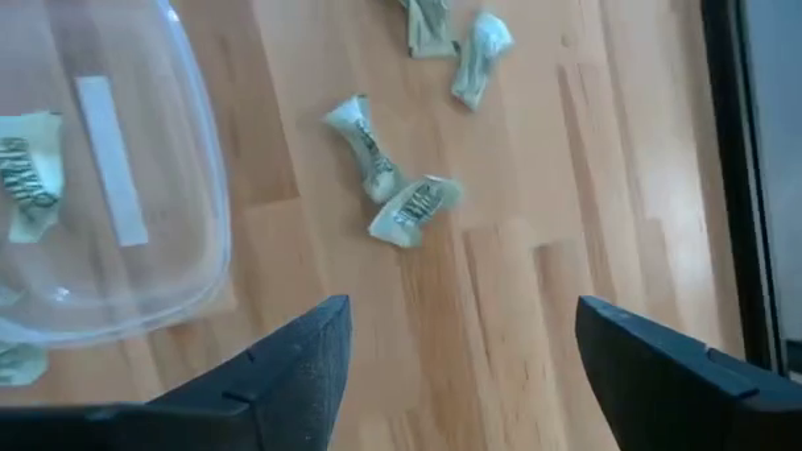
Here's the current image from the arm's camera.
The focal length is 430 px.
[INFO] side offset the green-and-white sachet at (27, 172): Left by 0.183 meters.
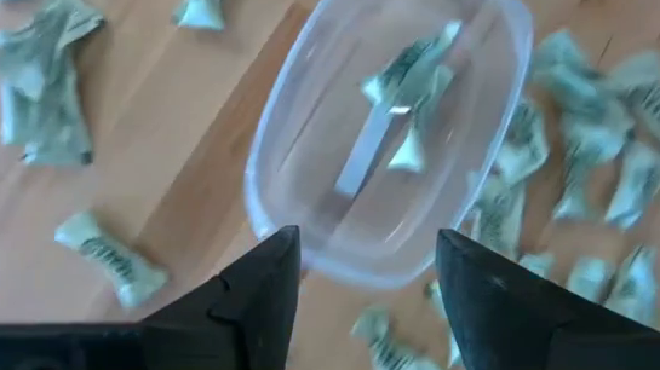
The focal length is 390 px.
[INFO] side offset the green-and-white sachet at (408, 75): Right by 0.028 meters.
